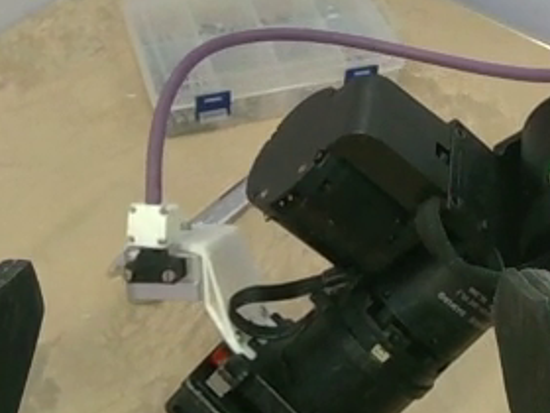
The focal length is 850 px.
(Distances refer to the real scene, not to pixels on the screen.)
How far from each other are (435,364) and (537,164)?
0.284 ft

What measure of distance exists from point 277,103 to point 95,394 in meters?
0.26

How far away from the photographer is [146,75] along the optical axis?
63.9 centimetres

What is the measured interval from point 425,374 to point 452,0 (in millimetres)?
537

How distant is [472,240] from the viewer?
0.982 ft

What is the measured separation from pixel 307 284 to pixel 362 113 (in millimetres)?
83

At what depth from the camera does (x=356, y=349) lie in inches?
12.89

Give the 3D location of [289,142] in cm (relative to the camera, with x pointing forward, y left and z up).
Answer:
(33.0, -0.6, 2.5)

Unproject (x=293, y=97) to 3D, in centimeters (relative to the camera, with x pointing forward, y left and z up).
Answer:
(64.6, -1.5, 8.4)

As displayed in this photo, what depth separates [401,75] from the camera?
708mm

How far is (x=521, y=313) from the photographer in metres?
0.13

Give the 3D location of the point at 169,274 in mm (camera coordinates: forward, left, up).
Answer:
(377, 46, -29)

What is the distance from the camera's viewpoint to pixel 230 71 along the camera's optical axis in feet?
2.10

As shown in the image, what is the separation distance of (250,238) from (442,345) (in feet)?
0.91

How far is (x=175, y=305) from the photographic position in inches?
21.50

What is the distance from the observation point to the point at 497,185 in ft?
1.04

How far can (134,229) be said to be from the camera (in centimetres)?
38.5
